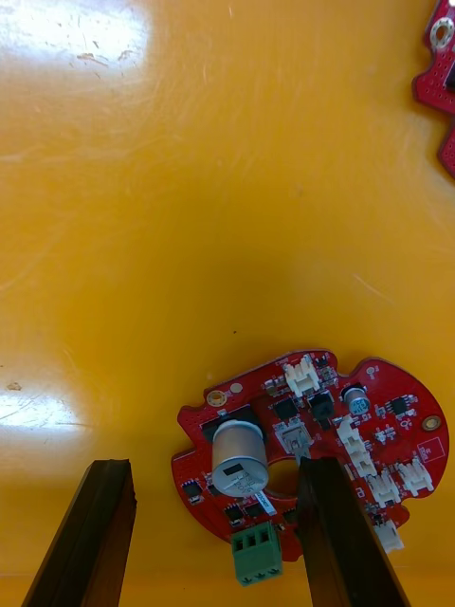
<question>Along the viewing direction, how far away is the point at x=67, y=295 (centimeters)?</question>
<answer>Somewhere near 10.3cm.</answer>
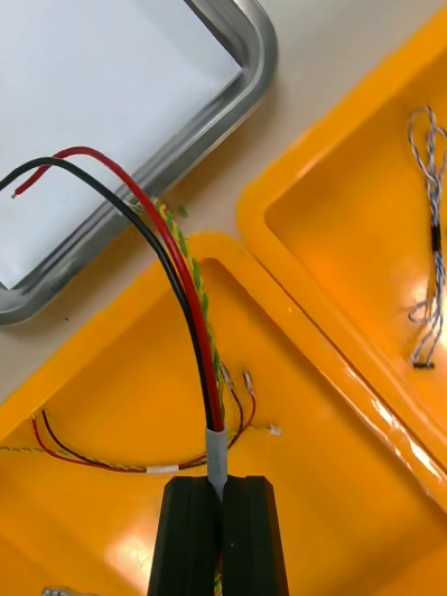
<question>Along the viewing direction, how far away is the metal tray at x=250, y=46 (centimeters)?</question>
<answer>Somewhere near 25.5cm.</answer>
